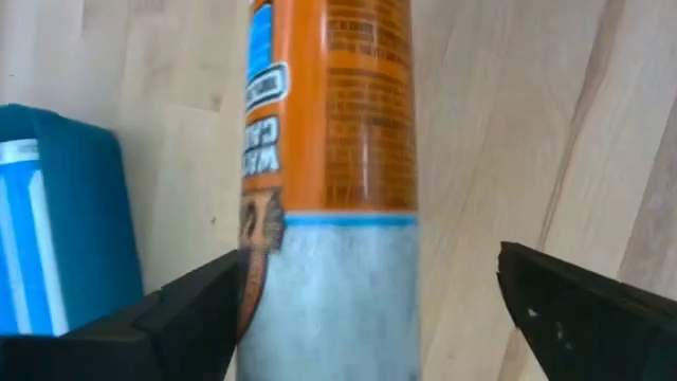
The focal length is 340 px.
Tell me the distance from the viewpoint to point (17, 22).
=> 28.2 centimeters or so.
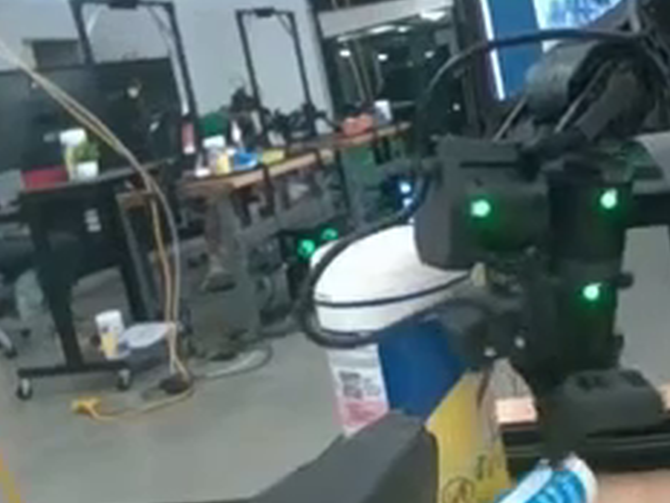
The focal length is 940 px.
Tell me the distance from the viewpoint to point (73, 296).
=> 479.6 centimeters or so.
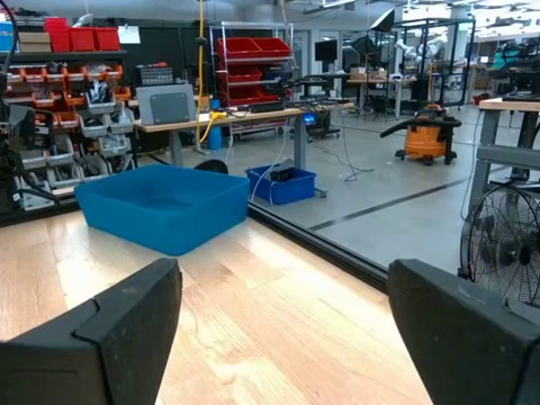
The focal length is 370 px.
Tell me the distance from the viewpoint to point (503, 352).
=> 6.5 centimeters or so.
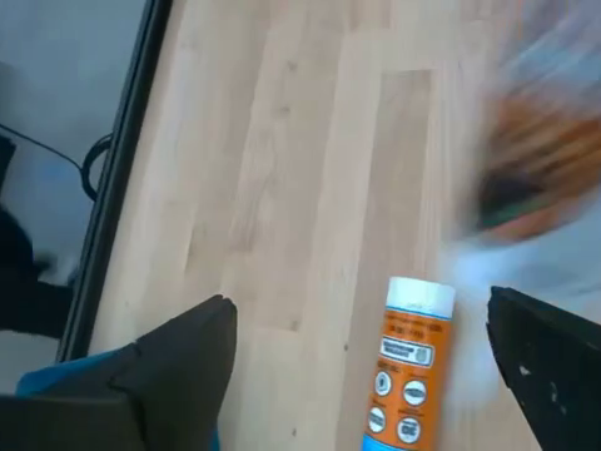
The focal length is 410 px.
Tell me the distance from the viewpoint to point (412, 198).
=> 34.1 centimeters or so.
